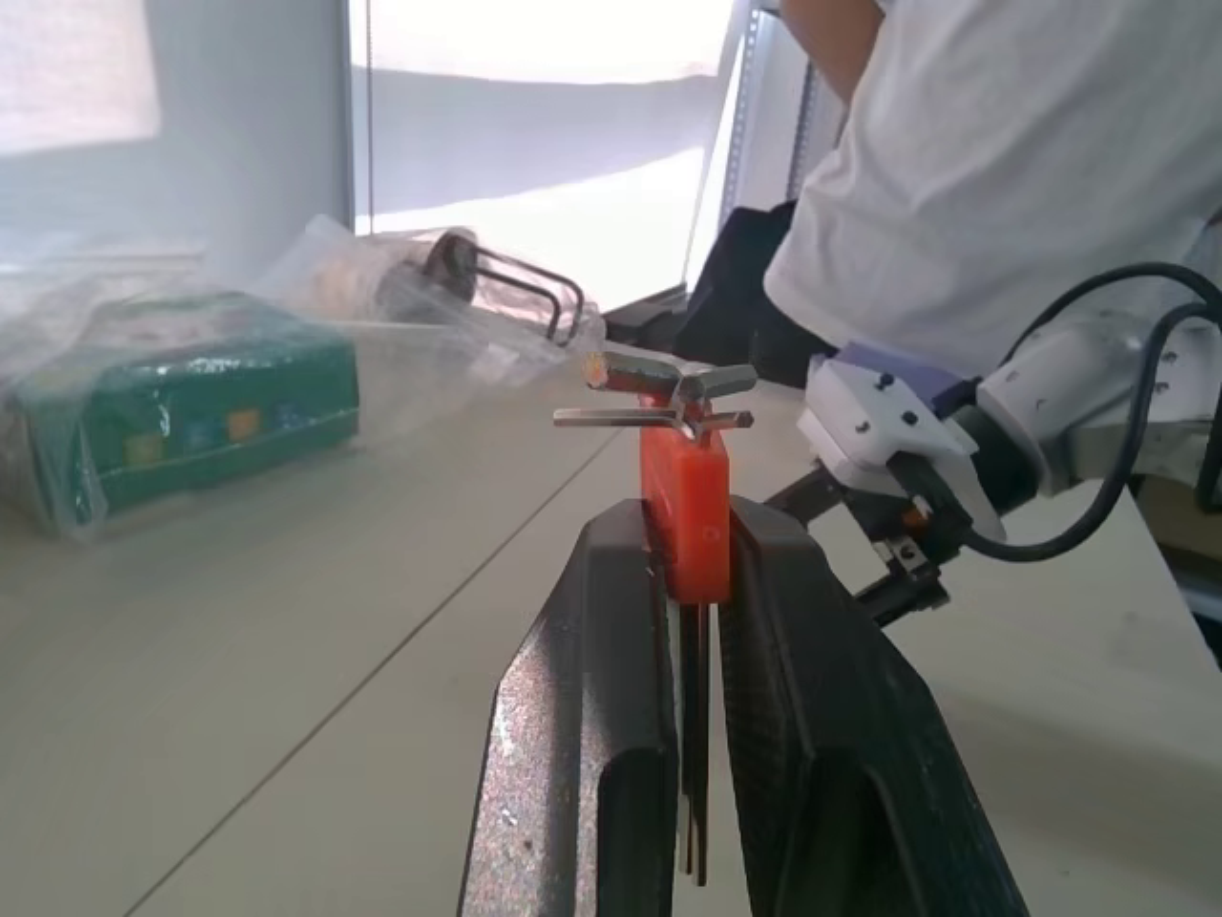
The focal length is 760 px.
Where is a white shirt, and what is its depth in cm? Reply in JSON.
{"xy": [1028, 148], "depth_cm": 63.5}
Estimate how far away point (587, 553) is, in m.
0.080
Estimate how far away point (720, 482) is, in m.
0.083
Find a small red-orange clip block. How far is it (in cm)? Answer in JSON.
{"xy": [684, 476], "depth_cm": 8.2}
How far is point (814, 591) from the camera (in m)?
0.074
